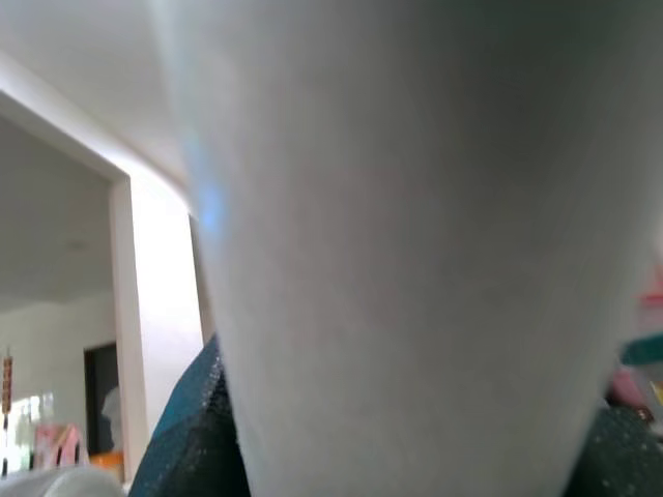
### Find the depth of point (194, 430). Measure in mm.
66 mm

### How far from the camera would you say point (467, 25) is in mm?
59 mm

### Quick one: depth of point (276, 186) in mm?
62 mm

